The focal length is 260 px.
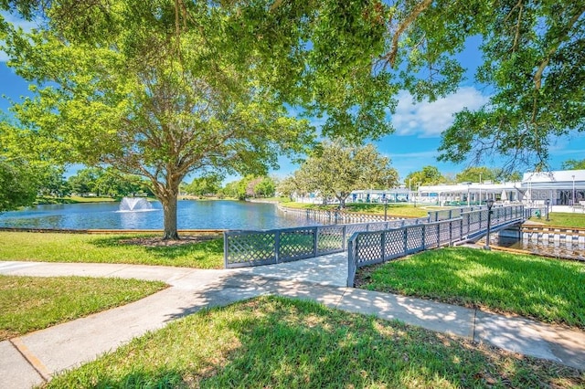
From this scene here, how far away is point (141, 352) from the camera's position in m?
2.92

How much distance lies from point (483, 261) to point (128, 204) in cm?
5215

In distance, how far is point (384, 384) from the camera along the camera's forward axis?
2438 mm

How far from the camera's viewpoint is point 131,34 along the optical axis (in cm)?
604

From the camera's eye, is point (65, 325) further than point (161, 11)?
No

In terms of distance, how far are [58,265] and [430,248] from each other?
1200 cm

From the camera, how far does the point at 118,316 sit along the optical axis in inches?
155

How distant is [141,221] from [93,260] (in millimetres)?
25619

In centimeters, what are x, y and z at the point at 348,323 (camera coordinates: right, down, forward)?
(81, 185, 368)

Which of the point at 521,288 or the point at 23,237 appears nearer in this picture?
the point at 521,288

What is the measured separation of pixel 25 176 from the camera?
591 inches

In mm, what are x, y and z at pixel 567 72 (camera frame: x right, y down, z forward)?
(4576, -2033, 4281)

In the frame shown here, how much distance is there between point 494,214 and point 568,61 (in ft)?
50.8

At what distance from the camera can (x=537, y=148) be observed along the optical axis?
5.56 metres

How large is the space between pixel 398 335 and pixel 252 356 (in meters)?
1.92

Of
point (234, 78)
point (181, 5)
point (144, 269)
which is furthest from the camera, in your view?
point (234, 78)

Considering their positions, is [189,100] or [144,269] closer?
[144,269]

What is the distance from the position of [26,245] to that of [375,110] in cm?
1303

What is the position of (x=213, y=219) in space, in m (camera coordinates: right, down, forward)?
(-10.34, 3.29, 33.62)

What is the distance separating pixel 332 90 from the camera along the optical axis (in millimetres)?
5559

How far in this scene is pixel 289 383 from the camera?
96.0 inches

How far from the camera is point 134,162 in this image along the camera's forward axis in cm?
998

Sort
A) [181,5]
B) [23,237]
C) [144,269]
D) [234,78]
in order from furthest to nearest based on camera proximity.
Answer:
1. [23,237]
2. [234,78]
3. [144,269]
4. [181,5]
